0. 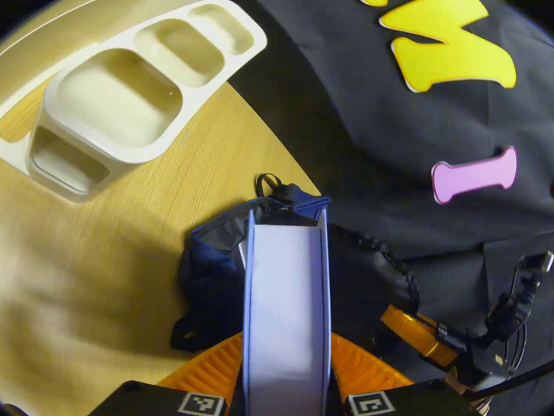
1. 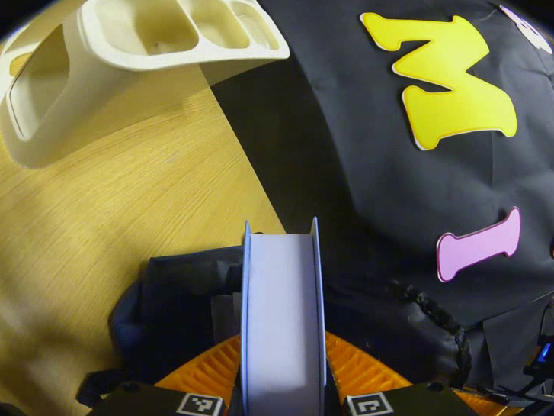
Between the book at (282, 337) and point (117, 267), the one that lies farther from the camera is point (117, 267).
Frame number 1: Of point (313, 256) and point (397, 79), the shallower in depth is point (313, 256).
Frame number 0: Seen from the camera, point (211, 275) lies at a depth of two hundred eighty millimetres.
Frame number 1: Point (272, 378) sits eighty-four millimetres from the camera.
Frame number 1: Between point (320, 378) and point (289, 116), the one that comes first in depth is point (320, 378).
